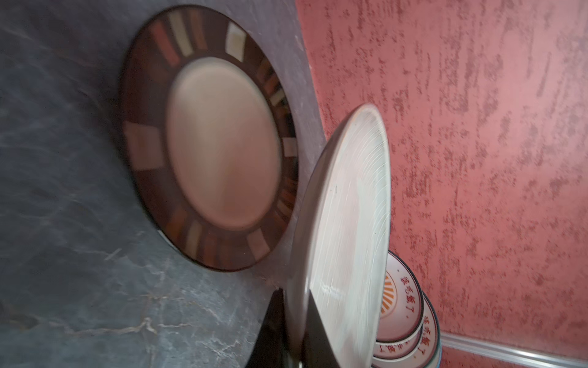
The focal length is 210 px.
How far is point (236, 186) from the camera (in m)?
0.212
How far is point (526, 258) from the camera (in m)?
0.507
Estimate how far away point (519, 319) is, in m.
0.617
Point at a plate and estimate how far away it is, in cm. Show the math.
Position in the image: (403, 304)
Endpoints: (397, 344), (408, 267)
Size in the image = √((408 - 397)² + (344 - 267)²) = 78 px
Physical size ≈ 13.8 cm
Distance = focal length · physical size / size in the image = 210 · 13.8 / 78 = 37.2 cm
